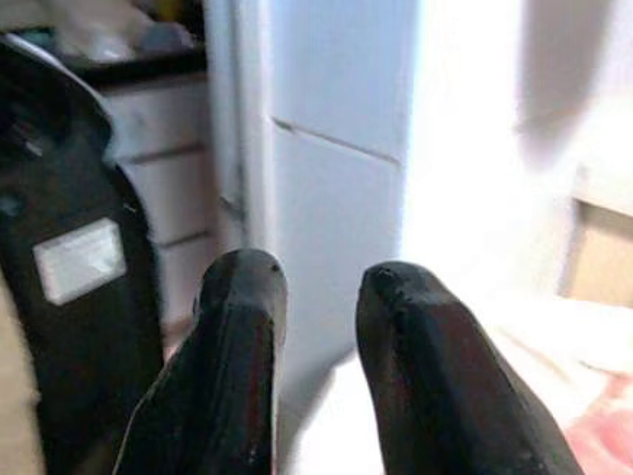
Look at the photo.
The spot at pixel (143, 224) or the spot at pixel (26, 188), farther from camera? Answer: the spot at pixel (143, 224)
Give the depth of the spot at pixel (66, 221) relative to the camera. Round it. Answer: 43 cm
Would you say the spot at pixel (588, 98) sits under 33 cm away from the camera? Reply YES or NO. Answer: NO
